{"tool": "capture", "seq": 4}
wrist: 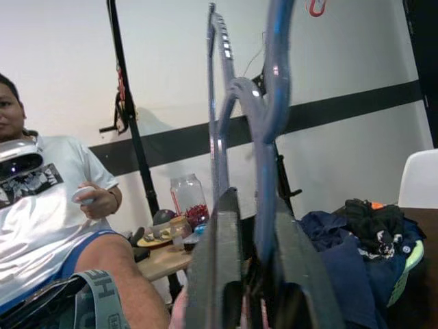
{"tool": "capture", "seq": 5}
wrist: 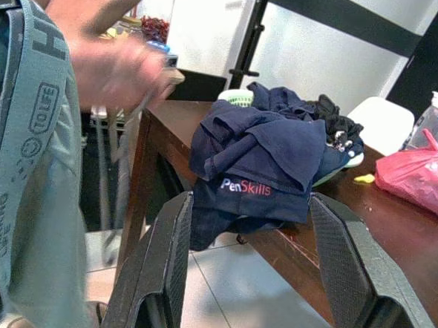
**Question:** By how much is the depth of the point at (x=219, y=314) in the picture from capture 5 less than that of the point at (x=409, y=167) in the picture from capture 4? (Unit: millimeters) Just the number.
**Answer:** 322

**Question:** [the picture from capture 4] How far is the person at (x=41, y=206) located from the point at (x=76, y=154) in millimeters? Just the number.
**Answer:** 205

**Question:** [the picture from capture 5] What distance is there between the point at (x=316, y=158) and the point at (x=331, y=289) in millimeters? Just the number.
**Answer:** 362

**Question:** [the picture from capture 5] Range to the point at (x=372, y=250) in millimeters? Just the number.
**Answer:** 77

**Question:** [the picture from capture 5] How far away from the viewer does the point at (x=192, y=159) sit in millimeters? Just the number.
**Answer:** 524

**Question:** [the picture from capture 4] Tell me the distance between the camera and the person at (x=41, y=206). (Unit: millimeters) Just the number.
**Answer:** 870

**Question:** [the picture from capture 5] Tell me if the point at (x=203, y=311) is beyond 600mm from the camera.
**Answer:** Yes

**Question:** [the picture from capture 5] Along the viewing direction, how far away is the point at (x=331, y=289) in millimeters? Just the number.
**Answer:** 90

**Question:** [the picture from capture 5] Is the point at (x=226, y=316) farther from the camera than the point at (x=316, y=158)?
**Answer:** Yes

